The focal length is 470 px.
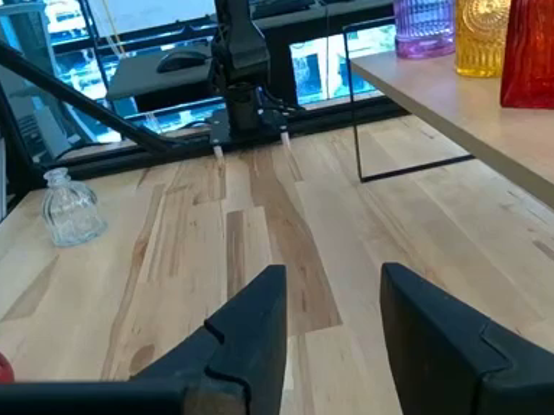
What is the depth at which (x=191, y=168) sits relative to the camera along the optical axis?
71.6 cm

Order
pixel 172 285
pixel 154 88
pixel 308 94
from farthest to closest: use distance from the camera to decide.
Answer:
1. pixel 308 94
2. pixel 154 88
3. pixel 172 285

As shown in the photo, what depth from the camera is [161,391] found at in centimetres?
3.6

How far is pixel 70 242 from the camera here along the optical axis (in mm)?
555

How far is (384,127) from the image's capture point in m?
0.725

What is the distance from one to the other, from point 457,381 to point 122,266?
463 mm

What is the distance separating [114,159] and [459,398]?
0.760 m

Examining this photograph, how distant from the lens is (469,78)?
1.158 ft

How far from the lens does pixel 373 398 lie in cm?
28.9

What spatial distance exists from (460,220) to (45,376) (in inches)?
15.04

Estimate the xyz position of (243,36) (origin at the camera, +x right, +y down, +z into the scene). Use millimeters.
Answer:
(-47, -242, 664)

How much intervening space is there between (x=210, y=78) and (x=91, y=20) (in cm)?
282.4

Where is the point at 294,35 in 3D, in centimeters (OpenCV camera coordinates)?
(4.2, -40.8, 110.5)

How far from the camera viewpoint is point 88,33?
3157 millimetres

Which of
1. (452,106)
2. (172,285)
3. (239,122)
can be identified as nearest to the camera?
(452,106)

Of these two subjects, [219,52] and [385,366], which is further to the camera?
[219,52]

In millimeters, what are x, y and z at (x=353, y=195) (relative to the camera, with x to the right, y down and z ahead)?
(88, -13, 537)

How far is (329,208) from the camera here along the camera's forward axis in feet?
1.701

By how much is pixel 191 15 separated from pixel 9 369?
306.2 centimetres

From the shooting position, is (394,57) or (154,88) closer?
(394,57)

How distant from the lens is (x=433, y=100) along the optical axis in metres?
0.319

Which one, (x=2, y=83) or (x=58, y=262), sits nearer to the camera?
(x=58, y=262)

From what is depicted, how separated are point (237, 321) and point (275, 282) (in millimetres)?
19
